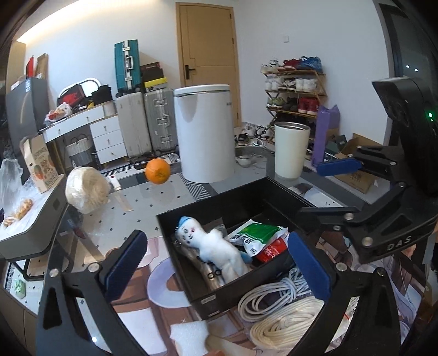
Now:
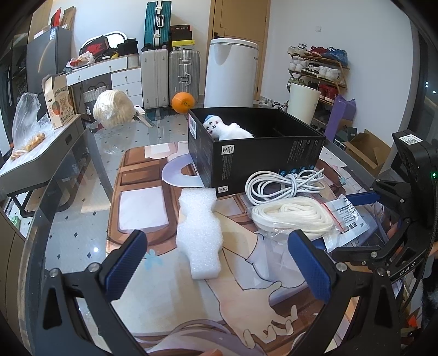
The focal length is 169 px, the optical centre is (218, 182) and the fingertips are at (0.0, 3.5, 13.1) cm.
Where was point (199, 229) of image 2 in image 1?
out of view
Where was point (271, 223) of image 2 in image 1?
[272, 347]
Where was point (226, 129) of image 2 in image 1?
[206, 242]
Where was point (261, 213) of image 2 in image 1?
[259, 336]
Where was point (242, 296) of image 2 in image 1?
out of view
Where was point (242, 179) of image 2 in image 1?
[233, 301]
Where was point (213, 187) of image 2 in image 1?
[202, 319]
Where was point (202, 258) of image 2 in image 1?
out of view
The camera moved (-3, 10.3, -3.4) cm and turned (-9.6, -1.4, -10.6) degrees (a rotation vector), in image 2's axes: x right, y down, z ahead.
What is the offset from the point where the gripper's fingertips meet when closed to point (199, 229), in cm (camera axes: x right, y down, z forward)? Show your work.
Match in image 1: out of view, so can't triangulate
Estimated depth ≈ 13.8 cm
Right of the camera ≈ -1.5 cm
Down from the camera ≈ 4.0 cm
Offset = (right, down, depth) - fingertips = (-1.5, 4.0, 13.8) - (0.0, 3.5, 13.1) = (-1.5, 0.5, 0.7) cm
Is that point where the fingertips would close? maybe
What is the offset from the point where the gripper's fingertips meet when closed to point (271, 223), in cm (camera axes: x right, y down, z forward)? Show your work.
Match in image 1: (272, 347)
Lens distortion: too large to triangulate
Estimated depth ≈ 15.1 cm
Right of the camera ≈ 5.0 cm
Down from the camera ≈ 3.9 cm
Offset = (right, down, depth) - fingertips = (5.0, 3.9, 15.1) - (0.0, 3.5, 13.1) = (5.0, 0.4, 2.0) cm
Is that point where the fingertips would close? no
